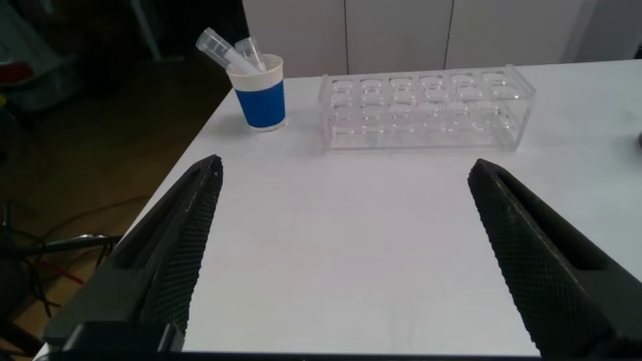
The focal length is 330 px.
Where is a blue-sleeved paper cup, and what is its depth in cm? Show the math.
Location: (257, 88)
Endpoints: (240, 101), (283, 87)
Span in the image = √((283 − 240)² + (101 − 87)²) = 45 px
Actual span ≈ 6.4 cm
Depth = focal length × actual span / span in the image = 330 × 6.4 / 45 = 46.9 cm
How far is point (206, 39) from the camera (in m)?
0.415
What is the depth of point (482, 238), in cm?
29.6
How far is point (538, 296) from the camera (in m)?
0.081
